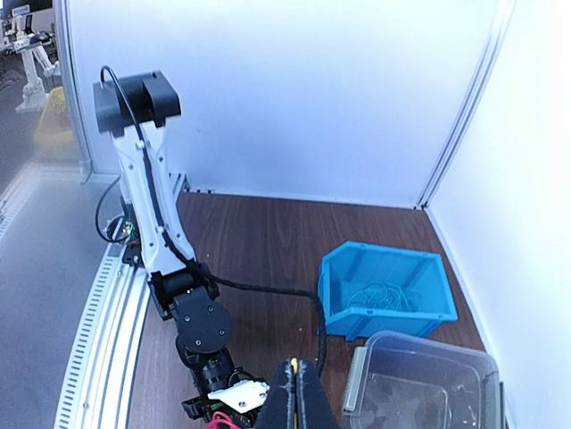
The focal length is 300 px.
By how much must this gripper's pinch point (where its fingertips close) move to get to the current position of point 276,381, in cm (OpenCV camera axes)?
(-0.6, -0.7, -1.5)

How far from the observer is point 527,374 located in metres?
0.421

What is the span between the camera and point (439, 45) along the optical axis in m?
0.577

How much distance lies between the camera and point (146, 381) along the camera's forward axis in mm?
407

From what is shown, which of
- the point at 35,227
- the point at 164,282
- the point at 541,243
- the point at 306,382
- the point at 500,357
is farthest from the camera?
the point at 35,227

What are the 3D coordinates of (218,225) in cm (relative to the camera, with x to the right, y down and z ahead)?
(-16.6, 3.0, 68.7)

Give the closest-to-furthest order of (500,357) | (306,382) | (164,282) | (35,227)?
1. (306,382)
2. (164,282)
3. (500,357)
4. (35,227)

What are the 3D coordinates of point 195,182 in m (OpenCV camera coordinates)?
(-0.261, -0.082, 0.811)

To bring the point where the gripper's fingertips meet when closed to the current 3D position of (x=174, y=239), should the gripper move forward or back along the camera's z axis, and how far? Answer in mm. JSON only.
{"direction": "forward", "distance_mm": 237}

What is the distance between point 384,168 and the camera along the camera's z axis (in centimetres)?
81.8

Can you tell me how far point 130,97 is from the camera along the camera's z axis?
0.282 m

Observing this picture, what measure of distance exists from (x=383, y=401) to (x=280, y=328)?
23.0cm

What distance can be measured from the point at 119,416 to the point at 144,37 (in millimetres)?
725

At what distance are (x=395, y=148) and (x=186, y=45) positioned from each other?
22.94 inches

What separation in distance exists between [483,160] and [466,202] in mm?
123

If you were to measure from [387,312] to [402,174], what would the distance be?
0.501 metres

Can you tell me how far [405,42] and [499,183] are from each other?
1.279 feet

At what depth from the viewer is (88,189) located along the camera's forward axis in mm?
697

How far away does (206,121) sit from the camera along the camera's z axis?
0.690 meters

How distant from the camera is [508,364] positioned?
18.93 inches

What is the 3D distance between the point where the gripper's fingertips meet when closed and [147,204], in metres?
0.266

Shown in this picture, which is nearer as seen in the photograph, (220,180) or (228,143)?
(228,143)

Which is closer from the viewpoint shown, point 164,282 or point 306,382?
point 306,382

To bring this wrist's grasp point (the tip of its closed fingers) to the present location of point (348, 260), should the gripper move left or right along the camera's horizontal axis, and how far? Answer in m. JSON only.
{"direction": "right", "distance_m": 0.111}

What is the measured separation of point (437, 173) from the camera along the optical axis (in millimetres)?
821

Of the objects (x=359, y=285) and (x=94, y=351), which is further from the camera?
(x=359, y=285)

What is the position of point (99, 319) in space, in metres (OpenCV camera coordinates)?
(-0.354, 0.199, 0.463)
